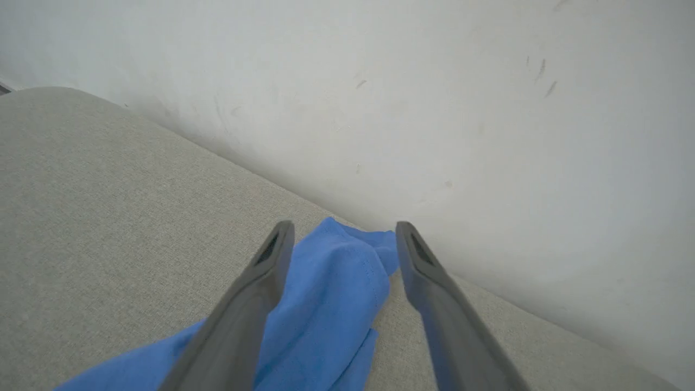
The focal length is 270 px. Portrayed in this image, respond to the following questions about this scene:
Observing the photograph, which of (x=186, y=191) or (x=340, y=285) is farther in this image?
(x=186, y=191)

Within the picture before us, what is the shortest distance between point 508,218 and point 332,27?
0.307 metres

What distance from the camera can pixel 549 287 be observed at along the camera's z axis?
0.381 meters

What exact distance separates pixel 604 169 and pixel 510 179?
8.3 cm

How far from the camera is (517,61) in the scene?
0.226 metres

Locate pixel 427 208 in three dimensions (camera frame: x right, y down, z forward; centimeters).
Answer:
(11.9, 1.9, 38.2)

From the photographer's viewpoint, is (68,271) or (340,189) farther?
(340,189)

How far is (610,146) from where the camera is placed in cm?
23.6

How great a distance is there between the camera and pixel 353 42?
275 millimetres

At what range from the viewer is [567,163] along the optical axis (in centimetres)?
26.2

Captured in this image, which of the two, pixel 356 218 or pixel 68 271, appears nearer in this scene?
pixel 68 271

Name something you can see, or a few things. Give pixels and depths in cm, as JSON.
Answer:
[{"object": "white wall", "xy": [434, 82], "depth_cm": 26.7}, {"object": "blue cloth", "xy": [326, 304], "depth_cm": 23.6}]

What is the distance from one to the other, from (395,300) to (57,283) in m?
0.303

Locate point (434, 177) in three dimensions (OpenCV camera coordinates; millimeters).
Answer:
(117, -22, 343)

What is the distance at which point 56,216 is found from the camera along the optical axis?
0.252 m

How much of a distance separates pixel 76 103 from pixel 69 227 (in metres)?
0.258

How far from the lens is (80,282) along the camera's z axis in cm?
21.7

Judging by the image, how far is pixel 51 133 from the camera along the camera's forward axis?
12.90 inches
